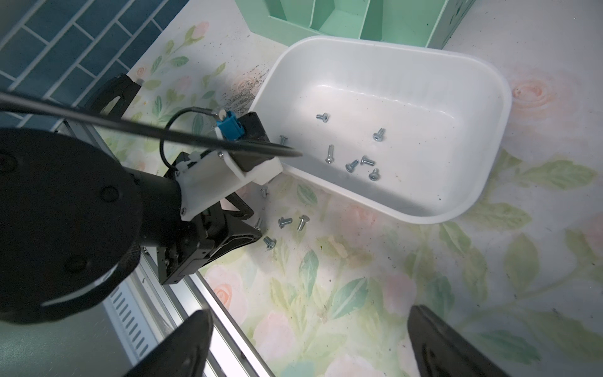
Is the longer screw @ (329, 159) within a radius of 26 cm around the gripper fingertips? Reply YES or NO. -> YES
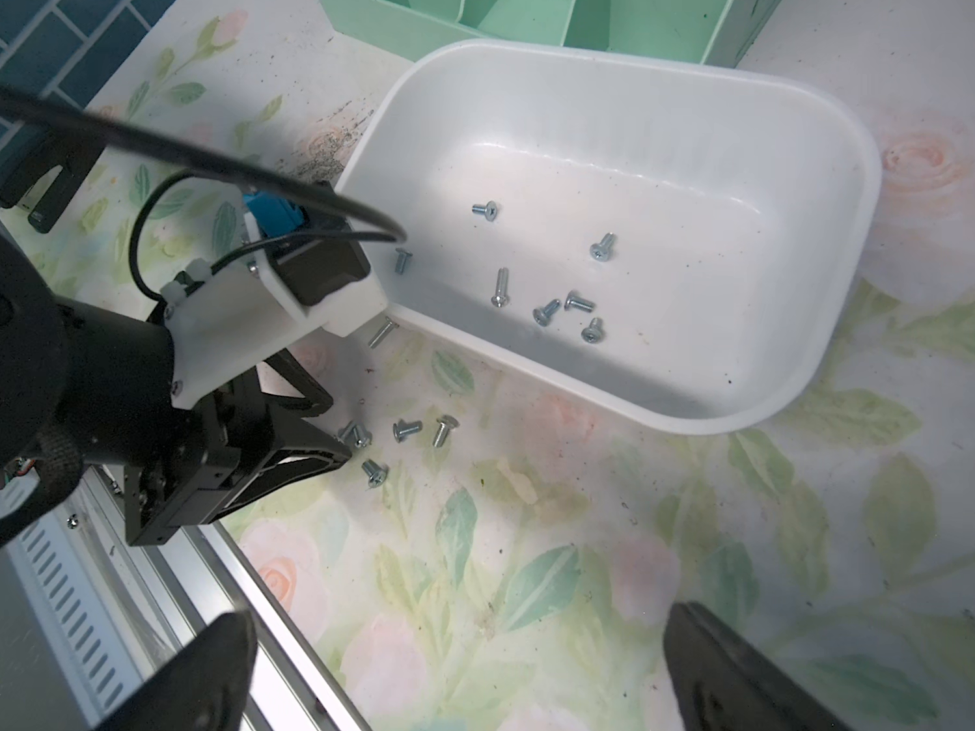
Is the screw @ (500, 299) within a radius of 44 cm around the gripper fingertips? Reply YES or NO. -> YES
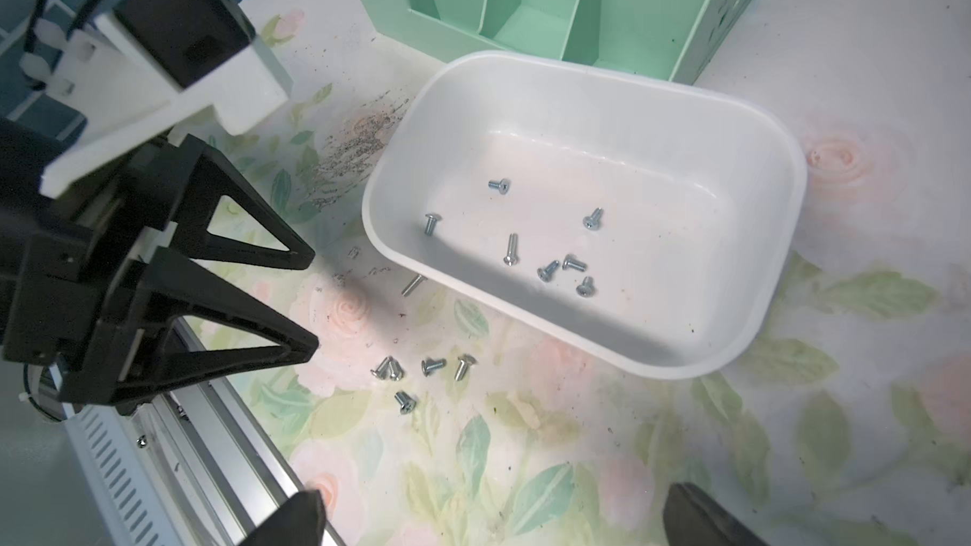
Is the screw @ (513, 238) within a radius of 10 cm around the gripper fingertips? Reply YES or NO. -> NO
